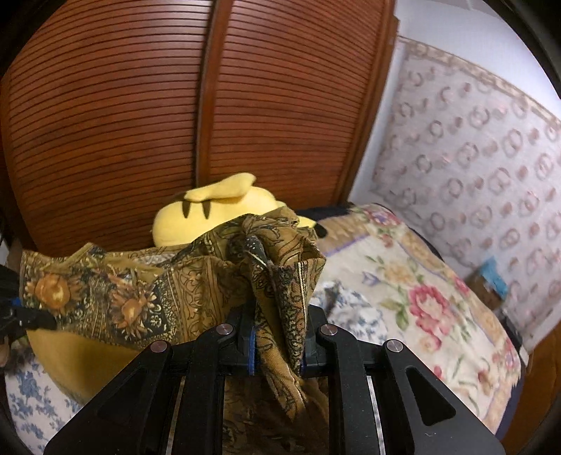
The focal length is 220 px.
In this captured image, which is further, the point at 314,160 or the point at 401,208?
the point at 401,208

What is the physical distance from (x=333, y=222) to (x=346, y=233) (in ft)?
0.23

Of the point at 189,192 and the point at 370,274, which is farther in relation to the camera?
the point at 370,274

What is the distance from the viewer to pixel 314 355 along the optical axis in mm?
67

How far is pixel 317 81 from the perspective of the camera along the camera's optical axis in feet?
2.03

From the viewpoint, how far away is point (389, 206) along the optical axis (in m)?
1.75

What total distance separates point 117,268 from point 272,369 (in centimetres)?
13.6

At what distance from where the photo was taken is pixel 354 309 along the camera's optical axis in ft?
1.62

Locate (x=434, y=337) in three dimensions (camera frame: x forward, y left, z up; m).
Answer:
(0.540, -0.568, -0.377)

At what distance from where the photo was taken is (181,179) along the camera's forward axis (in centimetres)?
64.6

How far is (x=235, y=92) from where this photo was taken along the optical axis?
1.700 feet

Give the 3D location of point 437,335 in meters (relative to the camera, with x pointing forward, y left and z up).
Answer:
(0.547, -0.588, -0.377)

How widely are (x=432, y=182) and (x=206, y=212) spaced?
1660 millimetres

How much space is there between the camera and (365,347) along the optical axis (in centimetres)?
6.8

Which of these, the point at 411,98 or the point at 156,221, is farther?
the point at 411,98

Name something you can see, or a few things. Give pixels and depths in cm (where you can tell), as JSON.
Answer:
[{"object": "brown slatted wardrobe", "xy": [141, 105], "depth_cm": 43.3}, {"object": "garment", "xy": [146, 293]}, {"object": "rose-patterned quilt", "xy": [414, 291], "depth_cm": 71.8}]

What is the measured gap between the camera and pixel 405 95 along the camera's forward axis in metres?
1.29

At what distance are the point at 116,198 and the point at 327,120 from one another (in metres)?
0.81
